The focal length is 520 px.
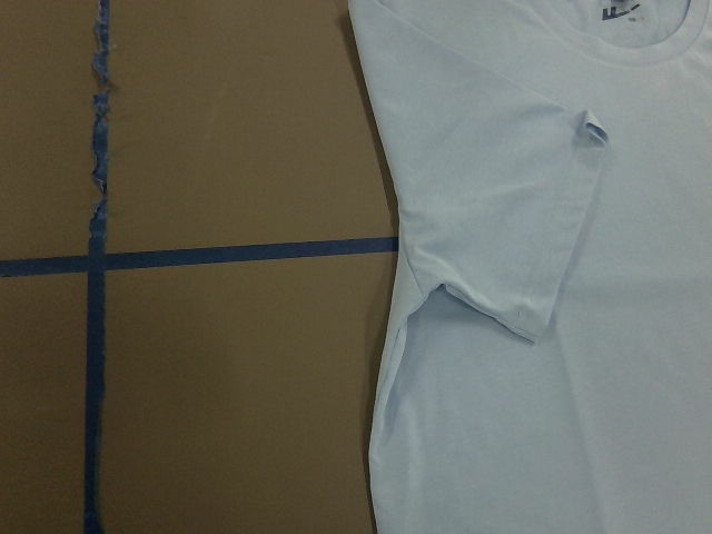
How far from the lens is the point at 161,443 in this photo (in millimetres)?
281

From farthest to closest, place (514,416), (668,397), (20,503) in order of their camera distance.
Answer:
1. (668,397)
2. (514,416)
3. (20,503)

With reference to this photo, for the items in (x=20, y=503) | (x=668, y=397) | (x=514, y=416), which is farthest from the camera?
(x=668, y=397)

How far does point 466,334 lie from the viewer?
1.072 ft

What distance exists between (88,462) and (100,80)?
0.234m

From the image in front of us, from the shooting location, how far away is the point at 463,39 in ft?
1.299

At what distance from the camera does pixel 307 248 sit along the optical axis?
326 millimetres

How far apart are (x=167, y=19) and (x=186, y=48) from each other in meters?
0.026

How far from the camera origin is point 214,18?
36.3cm

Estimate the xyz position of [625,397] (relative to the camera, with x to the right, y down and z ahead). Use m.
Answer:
(0.174, 0.082, 0.334)

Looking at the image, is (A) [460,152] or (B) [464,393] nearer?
(B) [464,393]

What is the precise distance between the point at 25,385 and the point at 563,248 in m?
0.339

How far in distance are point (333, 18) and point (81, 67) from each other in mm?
176

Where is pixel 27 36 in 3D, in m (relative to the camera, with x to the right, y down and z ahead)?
(-0.215, -0.153, 0.335)

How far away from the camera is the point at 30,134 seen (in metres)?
0.317

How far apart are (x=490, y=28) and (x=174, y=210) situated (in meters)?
0.278

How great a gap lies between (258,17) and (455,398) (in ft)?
0.968

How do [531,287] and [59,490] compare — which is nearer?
[59,490]

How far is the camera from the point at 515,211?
35.8 centimetres

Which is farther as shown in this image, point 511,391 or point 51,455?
point 511,391

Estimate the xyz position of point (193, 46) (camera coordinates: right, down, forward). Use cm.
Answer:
(-11.2, -15.3, 35.4)

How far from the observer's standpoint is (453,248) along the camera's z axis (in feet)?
1.115

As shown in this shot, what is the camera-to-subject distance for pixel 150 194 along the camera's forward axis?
0.319 m
